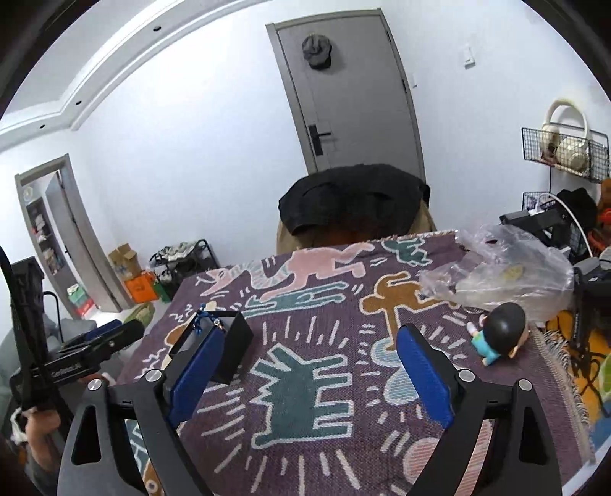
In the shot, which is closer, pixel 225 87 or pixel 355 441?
pixel 355 441

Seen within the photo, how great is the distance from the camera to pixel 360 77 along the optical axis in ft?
4.181

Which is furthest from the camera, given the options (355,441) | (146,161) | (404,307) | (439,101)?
(146,161)

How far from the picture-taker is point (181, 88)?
4.299 ft

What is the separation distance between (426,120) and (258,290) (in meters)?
1.540

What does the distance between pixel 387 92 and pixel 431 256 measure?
1512mm

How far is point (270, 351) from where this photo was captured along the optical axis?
1.215 feet

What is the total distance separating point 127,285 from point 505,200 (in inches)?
132.26

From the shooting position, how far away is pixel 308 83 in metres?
1.321

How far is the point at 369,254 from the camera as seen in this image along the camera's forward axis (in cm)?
54.2

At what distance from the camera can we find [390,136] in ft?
4.885

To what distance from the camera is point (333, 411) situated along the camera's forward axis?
0.253 m

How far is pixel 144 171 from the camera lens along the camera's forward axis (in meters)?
1.668

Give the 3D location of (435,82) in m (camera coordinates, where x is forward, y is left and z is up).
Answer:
(0.901, -0.721, 1.030)

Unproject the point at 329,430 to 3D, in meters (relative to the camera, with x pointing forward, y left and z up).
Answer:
(0.229, -0.024, -0.201)

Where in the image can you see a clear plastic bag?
(508, 278)

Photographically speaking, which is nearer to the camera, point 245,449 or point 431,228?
point 245,449

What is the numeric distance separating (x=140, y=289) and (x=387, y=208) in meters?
2.708

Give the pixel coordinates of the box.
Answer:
(228, 355)

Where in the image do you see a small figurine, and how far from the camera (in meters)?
(496, 336), 0.201 meters
